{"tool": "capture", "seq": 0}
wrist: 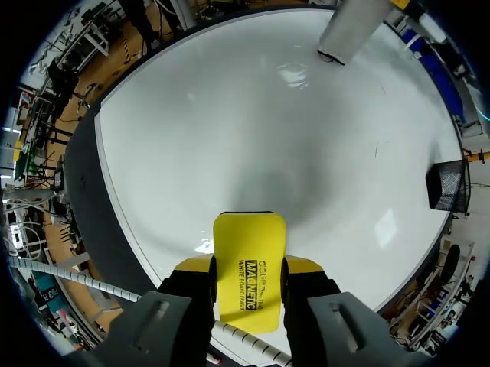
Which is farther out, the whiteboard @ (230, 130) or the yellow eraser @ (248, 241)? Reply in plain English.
I think the whiteboard.
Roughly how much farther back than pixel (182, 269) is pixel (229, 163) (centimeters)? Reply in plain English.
Looks like 9.0 cm.
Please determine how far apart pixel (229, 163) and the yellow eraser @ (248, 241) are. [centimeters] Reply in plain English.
Approximately 9.1 cm.
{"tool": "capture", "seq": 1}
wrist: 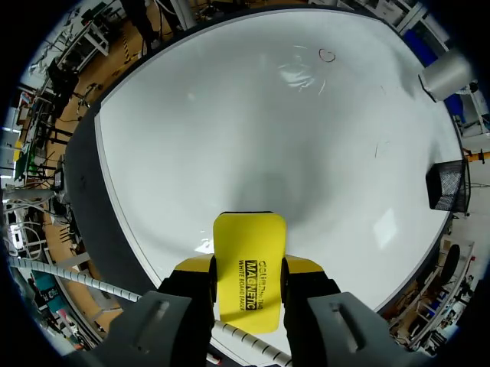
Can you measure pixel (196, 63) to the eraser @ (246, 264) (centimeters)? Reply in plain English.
It comes to 24.5 cm.
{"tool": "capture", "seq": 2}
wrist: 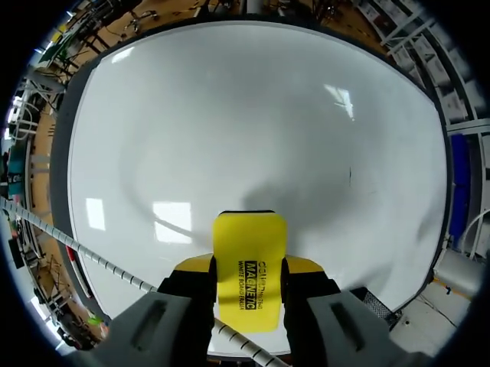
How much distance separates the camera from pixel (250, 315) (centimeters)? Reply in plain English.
Depth: 8.9 cm.
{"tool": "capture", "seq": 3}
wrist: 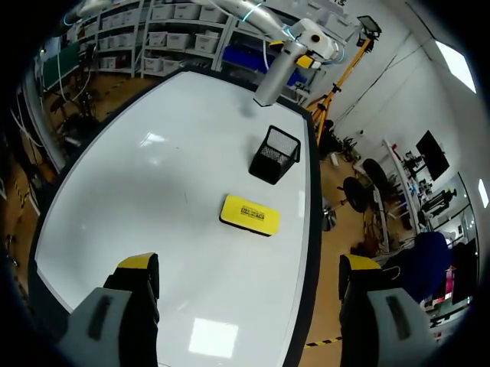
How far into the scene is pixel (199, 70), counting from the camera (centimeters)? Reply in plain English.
Close to 58.3 cm.
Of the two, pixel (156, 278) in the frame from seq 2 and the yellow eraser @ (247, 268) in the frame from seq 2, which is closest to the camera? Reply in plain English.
the yellow eraser @ (247, 268) in the frame from seq 2
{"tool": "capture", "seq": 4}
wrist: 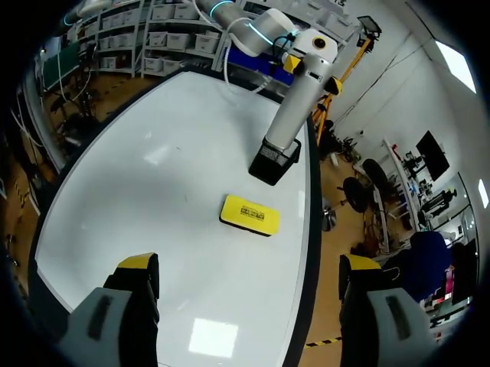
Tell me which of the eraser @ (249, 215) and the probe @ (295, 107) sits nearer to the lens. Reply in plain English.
The probe, by the look of it.
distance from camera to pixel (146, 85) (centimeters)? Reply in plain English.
Its depth is about 154.6 cm.
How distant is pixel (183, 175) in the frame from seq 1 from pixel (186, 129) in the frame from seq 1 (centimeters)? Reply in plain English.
I get 5.5 cm.
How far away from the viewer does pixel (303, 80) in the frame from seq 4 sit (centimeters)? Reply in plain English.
Looks like 18.6 cm.
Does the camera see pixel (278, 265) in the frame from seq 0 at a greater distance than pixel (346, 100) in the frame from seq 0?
Nope.
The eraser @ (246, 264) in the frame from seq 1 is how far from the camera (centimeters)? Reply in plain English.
Roughly 9.3 cm.
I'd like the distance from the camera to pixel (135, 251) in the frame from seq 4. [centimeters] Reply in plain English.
It's 20.8 cm away.
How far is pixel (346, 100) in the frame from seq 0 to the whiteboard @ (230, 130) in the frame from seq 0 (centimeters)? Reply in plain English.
Roughly 15.7 cm in a straight line.
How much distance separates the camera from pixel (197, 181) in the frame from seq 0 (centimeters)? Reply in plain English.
I'd say 16.6 cm.
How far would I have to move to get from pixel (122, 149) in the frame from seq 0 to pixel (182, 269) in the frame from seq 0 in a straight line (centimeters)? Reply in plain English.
19.7 cm or so.
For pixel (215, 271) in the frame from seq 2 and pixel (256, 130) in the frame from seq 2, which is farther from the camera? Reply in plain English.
My answer is pixel (256, 130) in the frame from seq 2.
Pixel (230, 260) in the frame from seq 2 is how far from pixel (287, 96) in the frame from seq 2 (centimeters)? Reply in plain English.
Around 17.1 cm.
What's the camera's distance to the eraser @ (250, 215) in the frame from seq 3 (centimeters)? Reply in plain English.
The camera is 29.0 cm from the eraser @ (250, 215) in the frame from seq 3.
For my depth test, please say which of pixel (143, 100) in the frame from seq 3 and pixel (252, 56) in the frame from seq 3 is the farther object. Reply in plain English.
That would be pixel (252, 56) in the frame from seq 3.
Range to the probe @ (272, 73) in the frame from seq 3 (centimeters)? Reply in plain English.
Roughly 29.4 cm from the viewpoint.
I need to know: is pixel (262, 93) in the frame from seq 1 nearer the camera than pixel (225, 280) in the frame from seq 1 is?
Nope.
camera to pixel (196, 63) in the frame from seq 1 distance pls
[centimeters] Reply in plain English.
Approximately 16.8 cm.
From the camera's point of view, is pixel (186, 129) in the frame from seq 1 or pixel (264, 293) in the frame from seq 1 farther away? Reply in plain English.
Pixel (186, 129) in the frame from seq 1 lies farther out.
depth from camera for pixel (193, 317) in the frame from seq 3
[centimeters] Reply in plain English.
Its depth is about 18.7 cm.
